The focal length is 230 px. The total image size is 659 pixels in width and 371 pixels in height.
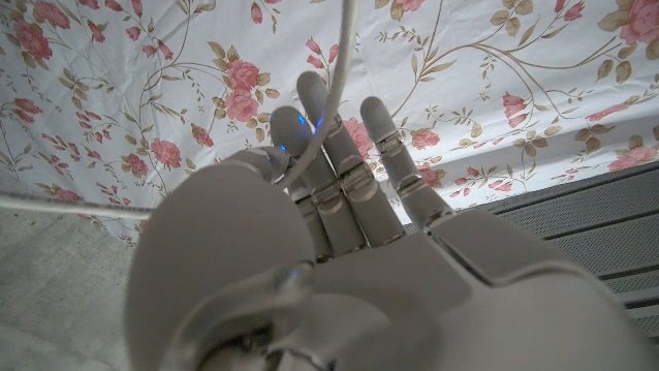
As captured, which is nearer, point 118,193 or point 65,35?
point 65,35

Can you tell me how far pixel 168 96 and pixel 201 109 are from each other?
0.187 ft

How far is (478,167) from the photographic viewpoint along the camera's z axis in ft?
1.443

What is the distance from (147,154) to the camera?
0.477m

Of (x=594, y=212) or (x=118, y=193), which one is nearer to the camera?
(x=118, y=193)

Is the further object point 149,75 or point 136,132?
point 136,132

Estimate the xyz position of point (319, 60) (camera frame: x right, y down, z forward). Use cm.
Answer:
(-1.5, -17.5, 35.3)

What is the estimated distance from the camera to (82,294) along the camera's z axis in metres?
0.650

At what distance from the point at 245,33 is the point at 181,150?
25.9 centimetres

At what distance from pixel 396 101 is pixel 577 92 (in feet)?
0.837

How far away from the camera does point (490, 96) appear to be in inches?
14.00

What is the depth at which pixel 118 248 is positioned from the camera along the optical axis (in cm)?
76.8

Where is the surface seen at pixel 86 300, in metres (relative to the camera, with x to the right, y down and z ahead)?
(-0.716, 0.310, 0.654)

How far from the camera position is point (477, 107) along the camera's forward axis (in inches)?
14.36

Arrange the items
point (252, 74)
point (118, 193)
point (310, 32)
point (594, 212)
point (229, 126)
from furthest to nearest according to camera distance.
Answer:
1. point (594, 212)
2. point (118, 193)
3. point (229, 126)
4. point (252, 74)
5. point (310, 32)

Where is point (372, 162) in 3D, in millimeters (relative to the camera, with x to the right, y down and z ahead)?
(79, -38, 426)

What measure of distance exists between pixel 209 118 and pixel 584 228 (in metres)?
1.337

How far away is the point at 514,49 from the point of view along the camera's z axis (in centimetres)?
32.5

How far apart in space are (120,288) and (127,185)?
43.3cm

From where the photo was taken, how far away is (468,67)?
341 mm

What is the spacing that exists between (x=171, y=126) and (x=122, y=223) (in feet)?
1.259

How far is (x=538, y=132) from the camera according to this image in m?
0.390

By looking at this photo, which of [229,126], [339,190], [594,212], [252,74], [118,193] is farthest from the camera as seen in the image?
[594,212]
